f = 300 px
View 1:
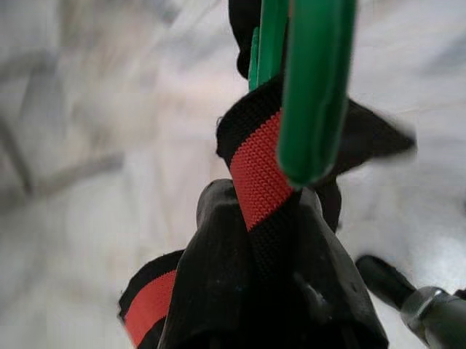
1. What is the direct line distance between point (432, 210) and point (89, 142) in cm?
92.5cm
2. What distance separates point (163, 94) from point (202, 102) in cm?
12.6cm
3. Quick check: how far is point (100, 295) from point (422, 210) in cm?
84.3cm
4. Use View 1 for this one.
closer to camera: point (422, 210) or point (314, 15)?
Point (314, 15)
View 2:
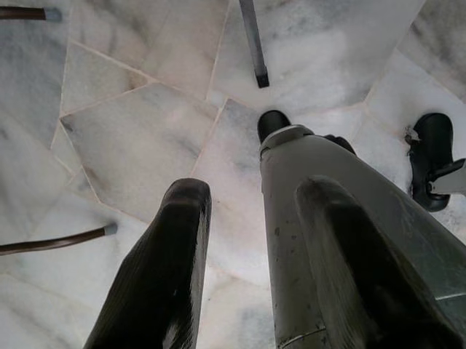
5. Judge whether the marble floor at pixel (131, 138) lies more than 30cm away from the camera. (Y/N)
Y
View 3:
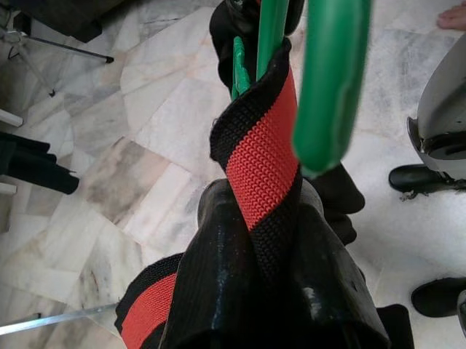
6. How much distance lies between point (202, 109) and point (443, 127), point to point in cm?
83.9cm
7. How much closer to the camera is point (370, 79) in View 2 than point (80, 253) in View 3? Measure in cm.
55.1cm
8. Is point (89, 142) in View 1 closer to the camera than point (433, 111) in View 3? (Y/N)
N
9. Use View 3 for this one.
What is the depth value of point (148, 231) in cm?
101.3cm
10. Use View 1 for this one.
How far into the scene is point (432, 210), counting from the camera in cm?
61.3cm
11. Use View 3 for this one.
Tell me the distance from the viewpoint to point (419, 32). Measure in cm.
81.7cm
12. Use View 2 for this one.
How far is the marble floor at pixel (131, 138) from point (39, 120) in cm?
21.8cm
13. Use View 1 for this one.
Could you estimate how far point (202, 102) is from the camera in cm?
83.3cm
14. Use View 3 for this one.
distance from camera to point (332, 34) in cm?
6.9cm
